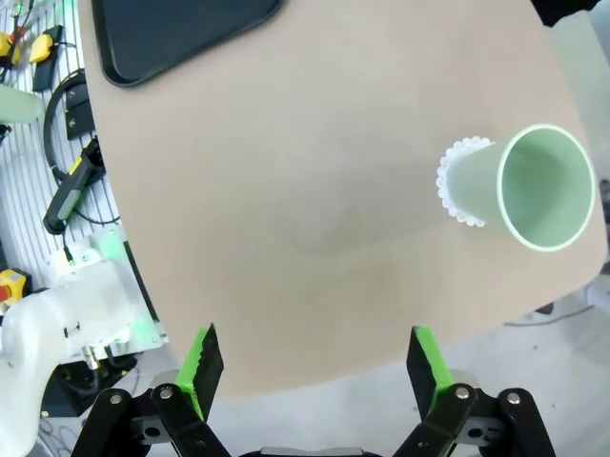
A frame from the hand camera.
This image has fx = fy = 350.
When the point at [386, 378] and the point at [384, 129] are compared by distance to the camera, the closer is the point at [384, 129].
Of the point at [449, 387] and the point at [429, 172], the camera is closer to the point at [449, 387].
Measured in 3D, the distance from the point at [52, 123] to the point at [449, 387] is 790 mm.
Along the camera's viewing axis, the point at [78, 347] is 441 mm out.
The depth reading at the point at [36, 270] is 617 mm.
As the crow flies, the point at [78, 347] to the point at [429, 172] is 555 mm.
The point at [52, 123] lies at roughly 554 mm from the camera.
